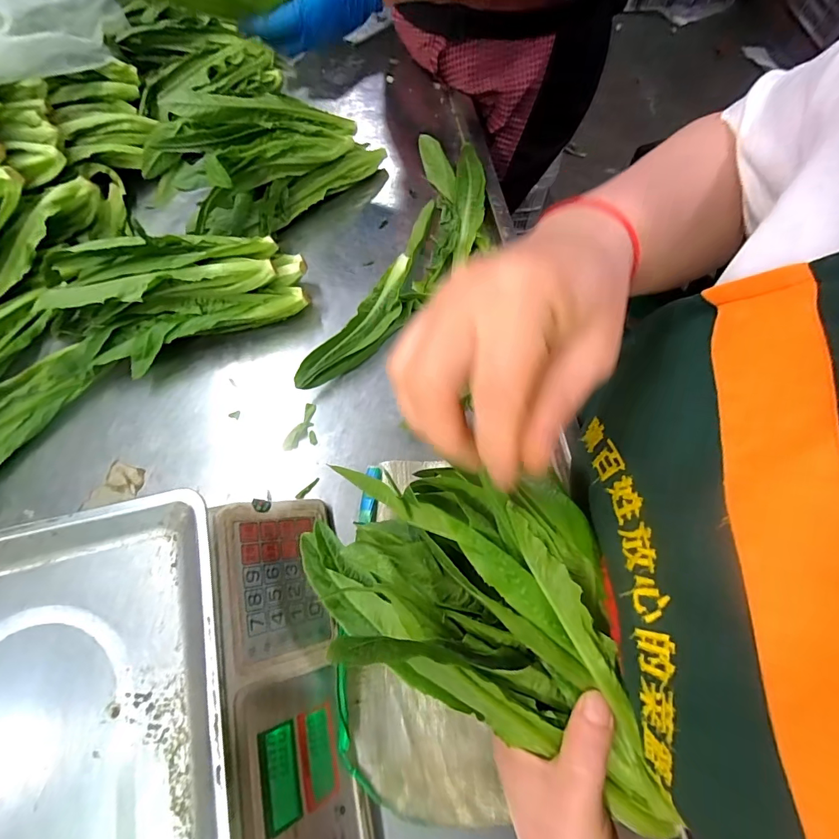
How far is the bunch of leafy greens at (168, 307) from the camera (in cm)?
44.9
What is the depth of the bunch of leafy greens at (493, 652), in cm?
24.2
